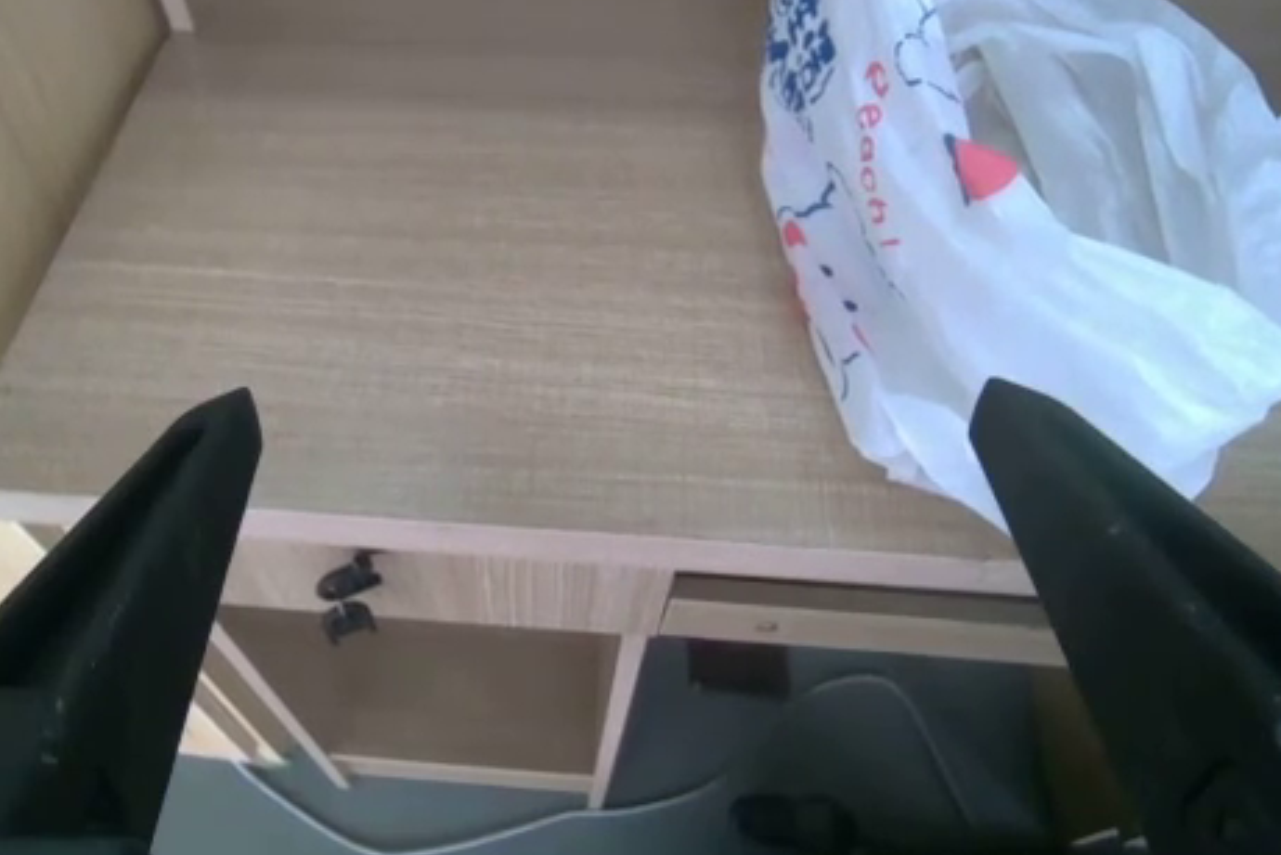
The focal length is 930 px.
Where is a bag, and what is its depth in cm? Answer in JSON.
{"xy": [1031, 221], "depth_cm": 27.7}
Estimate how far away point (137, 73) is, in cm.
50.8
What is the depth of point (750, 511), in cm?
35.6
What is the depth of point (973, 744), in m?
0.949
